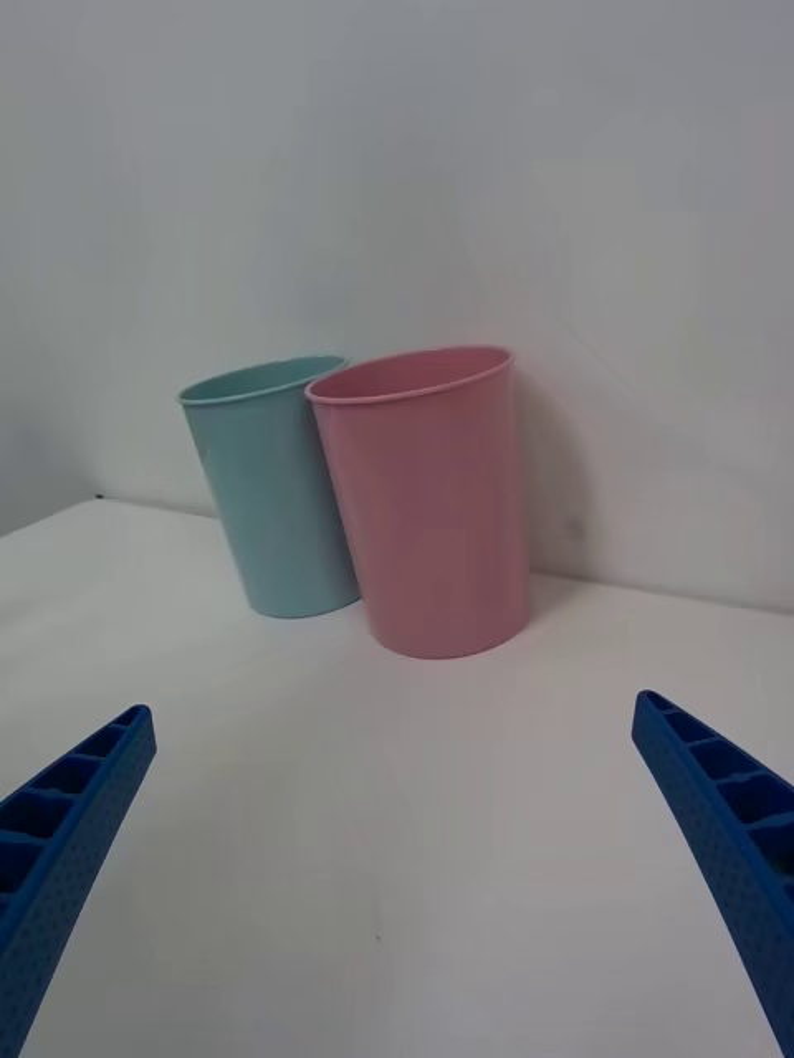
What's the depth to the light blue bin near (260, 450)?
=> Close to 55.7cm.
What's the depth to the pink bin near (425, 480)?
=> Close to 46.6cm.
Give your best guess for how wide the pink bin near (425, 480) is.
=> Looks like 14.2cm.
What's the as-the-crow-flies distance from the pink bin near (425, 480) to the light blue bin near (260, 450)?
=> Around 16.7cm, point to point.
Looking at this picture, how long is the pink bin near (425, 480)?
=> I make the pink bin near (425, 480) about 26.5cm.
